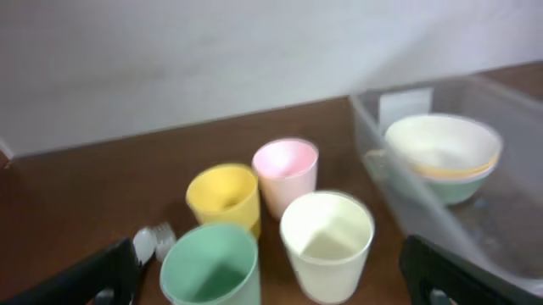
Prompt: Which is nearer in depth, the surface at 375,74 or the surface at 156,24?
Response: the surface at 156,24

